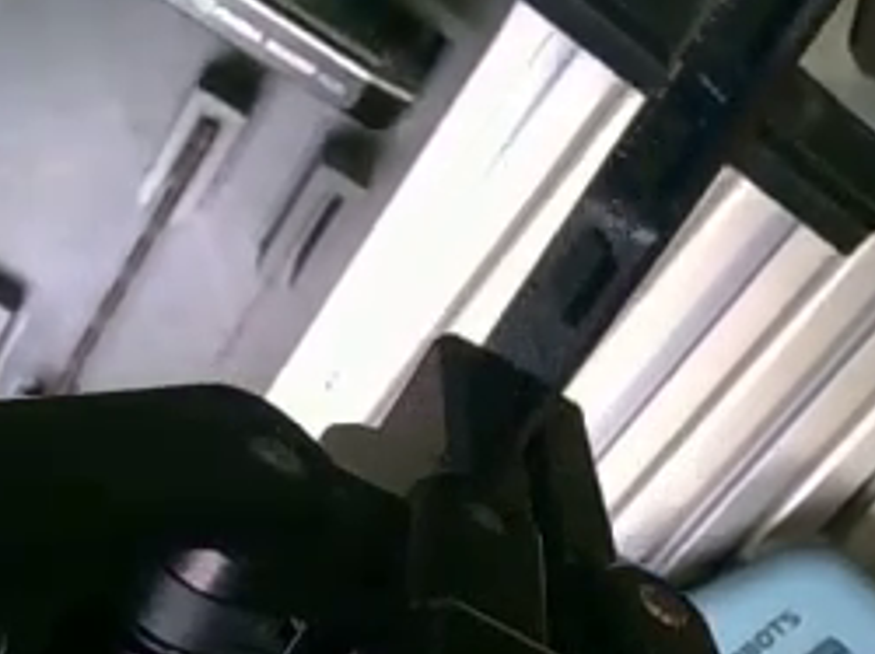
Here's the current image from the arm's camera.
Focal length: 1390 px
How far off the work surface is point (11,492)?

It's 288 mm up.

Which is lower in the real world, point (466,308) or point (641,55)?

It's point (466,308).

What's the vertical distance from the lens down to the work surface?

It's 370 mm up.

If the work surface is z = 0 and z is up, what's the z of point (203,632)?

It's 283 mm up.

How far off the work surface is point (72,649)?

It's 287 mm up.

